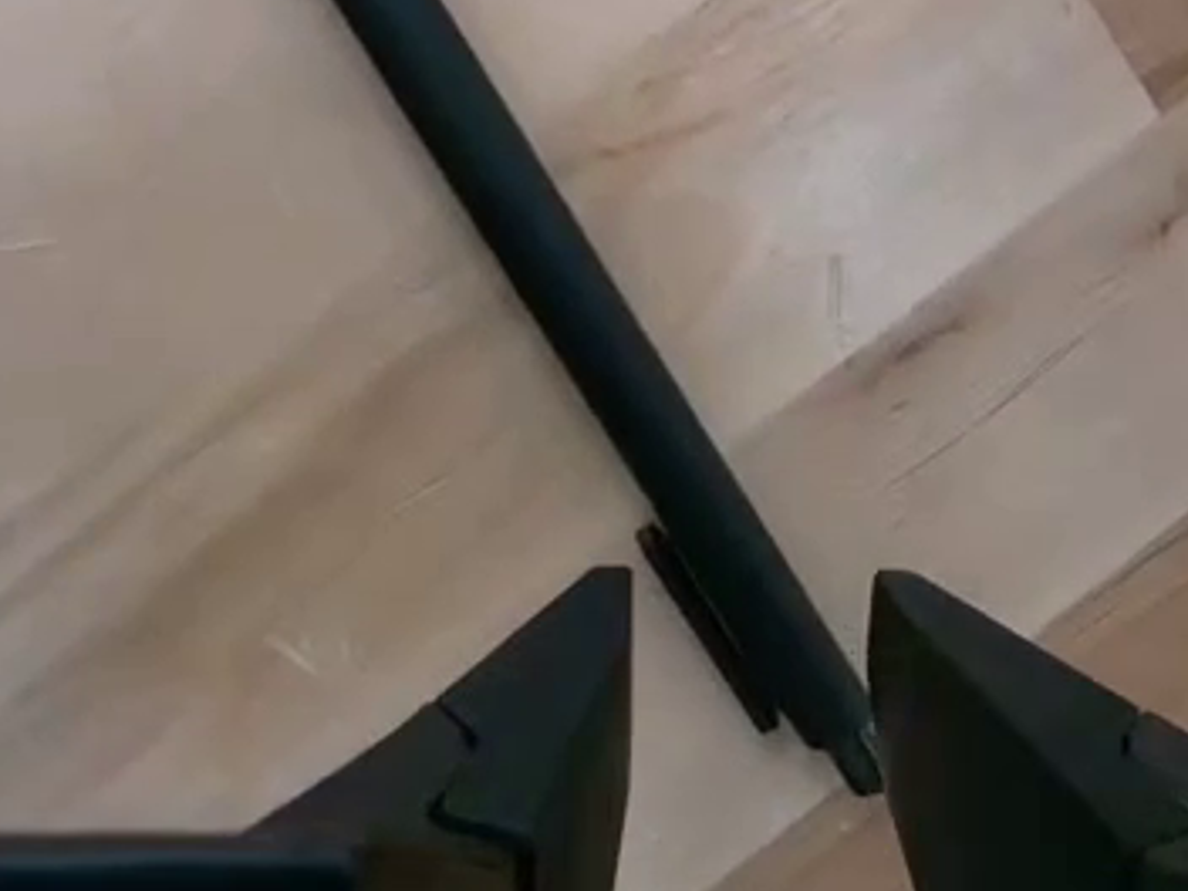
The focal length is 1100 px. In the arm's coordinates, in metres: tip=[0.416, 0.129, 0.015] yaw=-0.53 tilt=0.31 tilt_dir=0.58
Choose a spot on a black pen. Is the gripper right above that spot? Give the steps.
Black pen: at (545, 244)
Spot straight below the gripper: (731, 582)
Offset right in the picture ≈ -0.021 m
Offset up in the picture ≈ 0.040 m
Picture right, in the arm's axes = (cos(yaw), sin(yaw)) = (cos(-0.53), sin(-0.53)) = (0.863, -0.506)
Picture up, in the arm's axes = (-sin(yaw), cos(yaw)) = (0.506, 0.863)
Move = offset right × picture right + offset up × picture up = -0.021 × (0.863, -0.506) + 0.040 × (0.506, 0.863) = (0.002, 0.045) m
Target = tip + move = (0.416, 0.129) + (0.002, 0.045) = (0.418, 0.174) m
Length of the move = √(0.002² + 0.045²) = 0.045 m
Lined up (within 0.02 m)? 0.045 ≥ 0.02, so no
